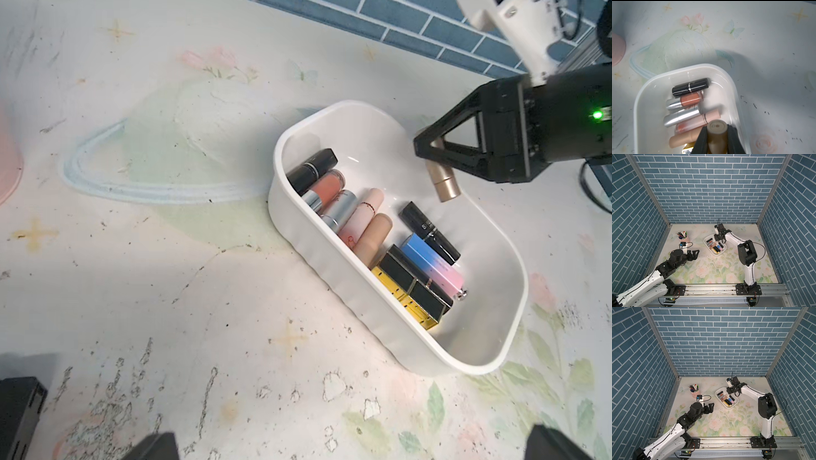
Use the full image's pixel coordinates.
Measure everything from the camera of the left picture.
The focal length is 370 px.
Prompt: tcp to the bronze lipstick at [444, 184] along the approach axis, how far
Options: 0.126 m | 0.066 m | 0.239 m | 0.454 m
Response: 0.239 m

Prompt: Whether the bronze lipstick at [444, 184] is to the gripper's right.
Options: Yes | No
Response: Yes

